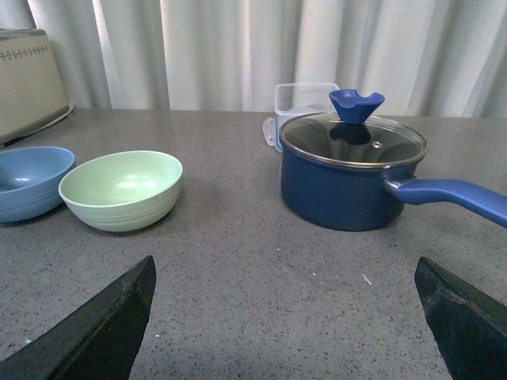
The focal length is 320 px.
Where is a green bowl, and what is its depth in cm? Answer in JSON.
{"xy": [119, 191], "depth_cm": 41.9}
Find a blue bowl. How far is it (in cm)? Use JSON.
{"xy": [32, 172], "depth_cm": 44.6}
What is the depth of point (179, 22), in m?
0.68
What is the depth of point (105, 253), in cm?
33.5
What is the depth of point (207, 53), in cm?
73.3
